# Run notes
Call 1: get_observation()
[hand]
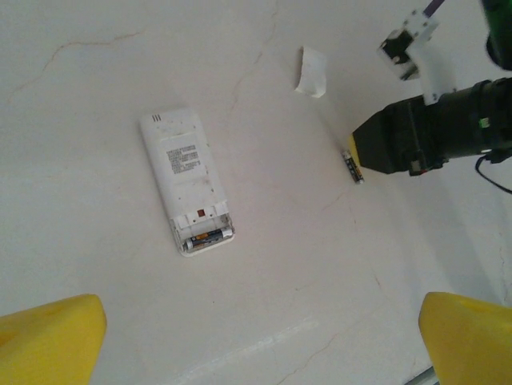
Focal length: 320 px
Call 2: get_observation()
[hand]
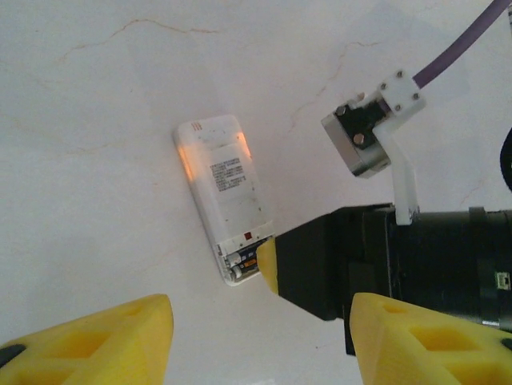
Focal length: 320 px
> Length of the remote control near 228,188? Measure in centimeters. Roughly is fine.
Tip to tip, the remote control near 228,188 measures about 12 centimetres.
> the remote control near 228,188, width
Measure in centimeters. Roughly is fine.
Side to side, the width of the remote control near 228,188 is about 5 centimetres.
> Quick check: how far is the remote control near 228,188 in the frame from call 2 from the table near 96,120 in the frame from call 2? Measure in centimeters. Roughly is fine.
The real-world distance between the remote control near 228,188 in the frame from call 2 and the table near 96,120 in the frame from call 2 is approximately 10 centimetres.
